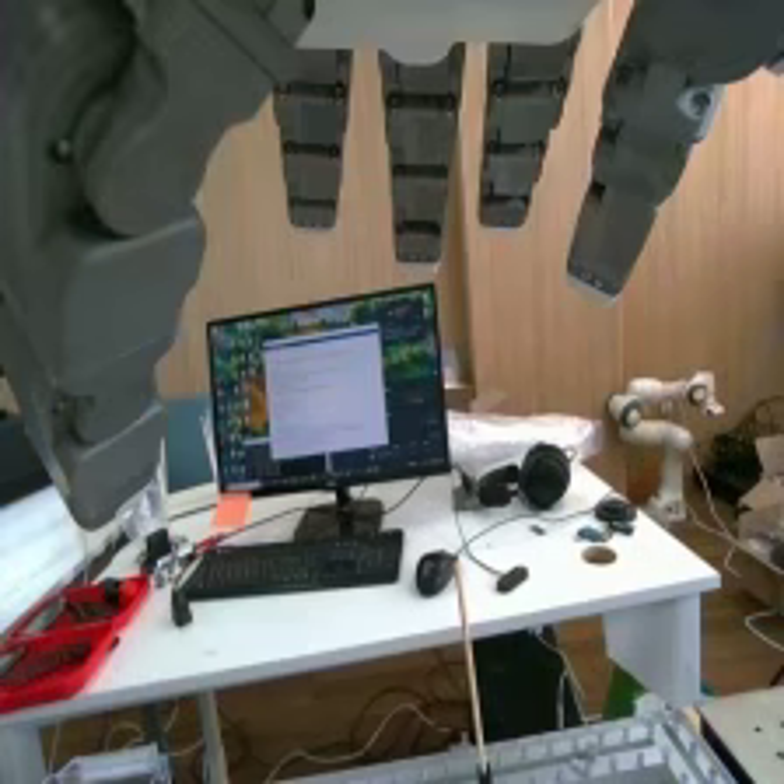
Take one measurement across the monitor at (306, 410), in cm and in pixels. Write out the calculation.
True size ~ 53.3 cm
Edges: (213, 418), (443, 400)
Apparent size = sqrt((443 - 213)**2 + (418 - 400)**2) = 231 px
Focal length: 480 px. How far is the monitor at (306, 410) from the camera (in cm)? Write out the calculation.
Depth = focal length * true size / apparent size = 480 * 53.3 / 231 = 110.8 cm
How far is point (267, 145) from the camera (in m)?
2.494
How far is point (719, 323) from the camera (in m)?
2.688
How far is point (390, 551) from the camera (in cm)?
94.8
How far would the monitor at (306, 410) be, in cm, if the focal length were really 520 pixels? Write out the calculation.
Depth = focal length * true size / apparent size = 520 * 53.3 / 231 = 120.0 cm
